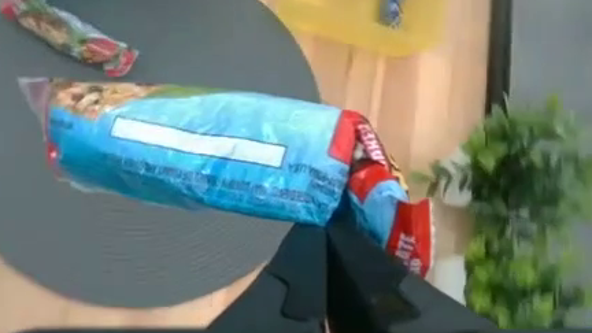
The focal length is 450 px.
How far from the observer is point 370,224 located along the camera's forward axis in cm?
10.0

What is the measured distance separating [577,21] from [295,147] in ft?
7.01

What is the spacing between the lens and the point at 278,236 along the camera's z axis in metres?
0.47

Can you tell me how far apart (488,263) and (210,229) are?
0.889 ft

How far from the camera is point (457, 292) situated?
1.495 feet

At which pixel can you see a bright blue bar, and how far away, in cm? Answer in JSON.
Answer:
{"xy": [198, 156], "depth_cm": 10.3}

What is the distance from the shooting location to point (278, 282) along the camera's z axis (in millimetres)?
67

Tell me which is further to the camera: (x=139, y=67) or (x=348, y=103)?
(x=348, y=103)

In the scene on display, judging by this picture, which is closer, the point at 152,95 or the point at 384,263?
the point at 384,263

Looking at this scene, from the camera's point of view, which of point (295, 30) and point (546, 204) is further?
point (295, 30)

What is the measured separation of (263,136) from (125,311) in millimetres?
379

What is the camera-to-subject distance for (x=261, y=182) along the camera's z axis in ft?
0.33

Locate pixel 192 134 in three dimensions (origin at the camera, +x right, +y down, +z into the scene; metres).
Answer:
(-0.025, -0.007, 0.104)

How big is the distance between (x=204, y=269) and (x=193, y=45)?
23.7 centimetres

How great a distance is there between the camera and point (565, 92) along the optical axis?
174.3 cm

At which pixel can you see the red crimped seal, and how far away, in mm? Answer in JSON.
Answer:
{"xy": [410, 236], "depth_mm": 96}

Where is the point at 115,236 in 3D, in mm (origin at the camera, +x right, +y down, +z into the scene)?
(-175, 68, 423)

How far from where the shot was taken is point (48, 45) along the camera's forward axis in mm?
429

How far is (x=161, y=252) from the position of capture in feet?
1.42
